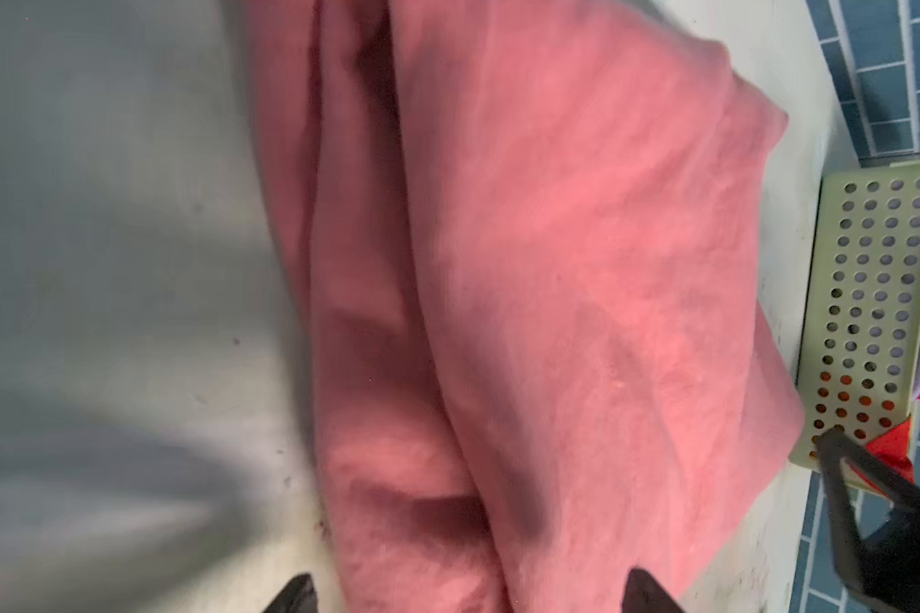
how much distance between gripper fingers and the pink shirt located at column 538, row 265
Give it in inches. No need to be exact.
3 inches
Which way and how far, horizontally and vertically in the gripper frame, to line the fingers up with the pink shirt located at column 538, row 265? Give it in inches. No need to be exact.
right 1 inch and up 2 inches
